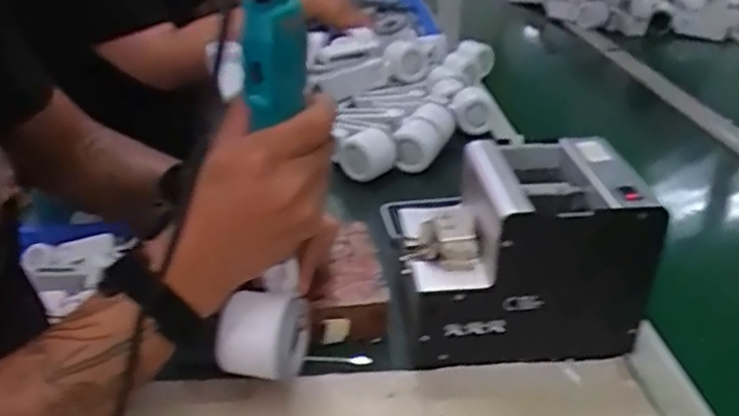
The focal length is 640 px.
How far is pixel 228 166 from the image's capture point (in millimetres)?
374

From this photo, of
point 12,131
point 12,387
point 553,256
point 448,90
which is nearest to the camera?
point 12,387

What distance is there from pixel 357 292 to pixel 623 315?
0.211 m

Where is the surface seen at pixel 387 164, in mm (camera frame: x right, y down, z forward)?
(21, -53, 772)

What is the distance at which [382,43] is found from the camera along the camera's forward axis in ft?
3.258

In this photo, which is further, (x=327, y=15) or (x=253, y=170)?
(x=327, y=15)

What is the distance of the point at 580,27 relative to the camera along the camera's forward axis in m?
1.321

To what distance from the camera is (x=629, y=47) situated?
4.429ft

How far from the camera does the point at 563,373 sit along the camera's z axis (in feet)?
1.682

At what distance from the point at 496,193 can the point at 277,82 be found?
8.07 inches

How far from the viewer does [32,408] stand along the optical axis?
1.130 feet

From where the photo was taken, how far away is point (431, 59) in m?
1.012

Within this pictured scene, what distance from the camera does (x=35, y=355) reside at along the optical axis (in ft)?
1.177

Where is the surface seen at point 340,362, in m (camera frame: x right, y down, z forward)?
(-0.023, 0.123, 0.509)

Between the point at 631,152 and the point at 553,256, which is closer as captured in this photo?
the point at 553,256

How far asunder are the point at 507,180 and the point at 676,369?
213 mm

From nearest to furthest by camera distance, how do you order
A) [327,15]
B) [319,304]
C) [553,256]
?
[553,256]
[319,304]
[327,15]

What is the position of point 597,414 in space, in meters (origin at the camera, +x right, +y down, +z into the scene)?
(0.169, 0.152, 0.472)

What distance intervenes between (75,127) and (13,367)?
1.067ft

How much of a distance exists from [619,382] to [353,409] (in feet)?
0.690

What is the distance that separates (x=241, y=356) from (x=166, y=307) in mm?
78

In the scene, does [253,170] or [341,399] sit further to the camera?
[341,399]

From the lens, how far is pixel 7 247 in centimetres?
51.9
